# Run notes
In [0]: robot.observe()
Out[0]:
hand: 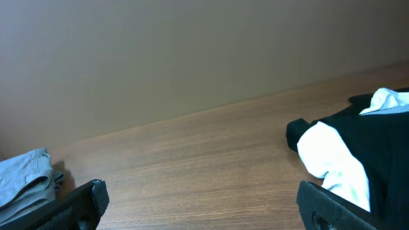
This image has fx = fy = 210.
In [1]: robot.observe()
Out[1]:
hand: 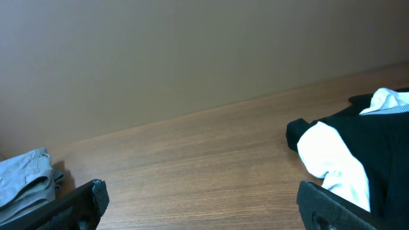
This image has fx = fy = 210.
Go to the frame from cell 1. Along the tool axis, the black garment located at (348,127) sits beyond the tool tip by 23.3 centimetres.
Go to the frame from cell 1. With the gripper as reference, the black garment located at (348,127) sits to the right.
